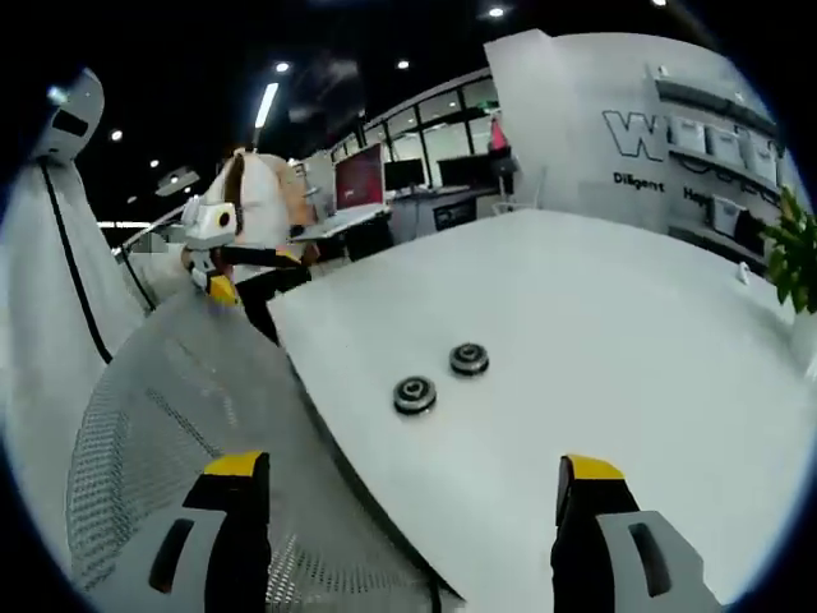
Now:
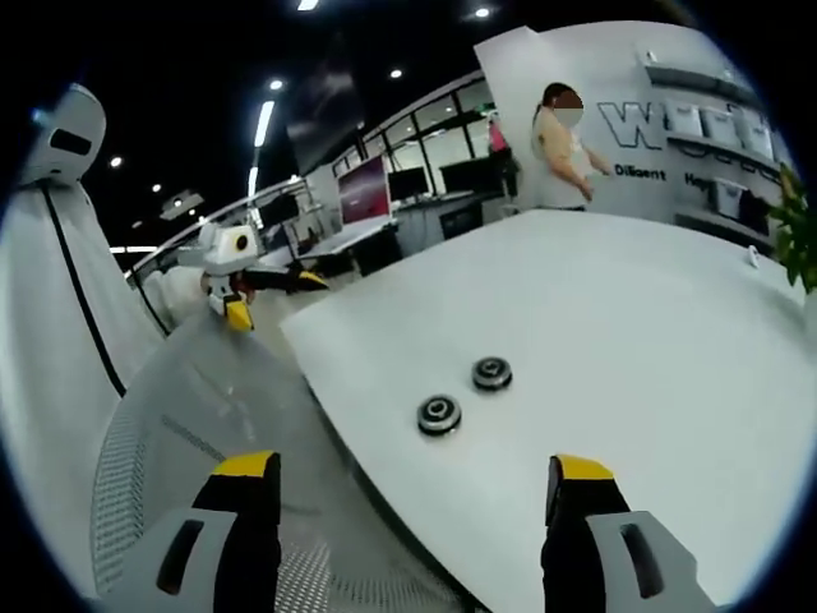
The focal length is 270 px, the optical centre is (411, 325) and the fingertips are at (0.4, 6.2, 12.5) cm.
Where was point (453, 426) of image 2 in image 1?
[428, 406]
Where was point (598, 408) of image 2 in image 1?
[573, 399]
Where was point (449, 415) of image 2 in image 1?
[425, 395]
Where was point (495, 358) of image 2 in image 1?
[474, 344]
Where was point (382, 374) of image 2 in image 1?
[363, 355]
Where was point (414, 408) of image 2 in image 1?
[391, 387]
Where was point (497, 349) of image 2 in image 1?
[477, 337]
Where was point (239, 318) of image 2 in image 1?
[223, 292]
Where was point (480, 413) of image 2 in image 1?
[456, 395]
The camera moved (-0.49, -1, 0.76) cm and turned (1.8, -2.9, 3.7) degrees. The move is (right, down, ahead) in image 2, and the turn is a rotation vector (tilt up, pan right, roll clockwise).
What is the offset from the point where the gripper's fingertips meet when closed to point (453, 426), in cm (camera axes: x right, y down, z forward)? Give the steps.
In image 1: (428, 406)
Lens distortion: too large to triangulate
Depth ≈ 23.1 cm
Right of the camera ≈ 3.8 cm
Down from the camera ≈ 9.1 cm
From the fingertips = (right, down, depth) - fingertips = (3.8, 9.1, 23.1) - (0.4, 6.2, 12.5) = (3.4, 2.9, 10.6) cm
Would the fingertips close on that exact spot? no
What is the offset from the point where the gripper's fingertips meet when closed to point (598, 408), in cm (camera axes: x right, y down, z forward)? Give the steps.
In image 1: (573, 399)
Lens distortion: too large to triangulate
Depth ≈ 20.5 cm
Right of the camera ≈ 17.9 cm
Down from the camera ≈ 7.9 cm
From the fingertips = (right, down, depth) - fingertips = (17.9, 7.9, 20.5) - (0.4, 6.2, 12.5) = (17.5, 1.7, 8.0) cm
Would the fingertips close on that exact spot? no
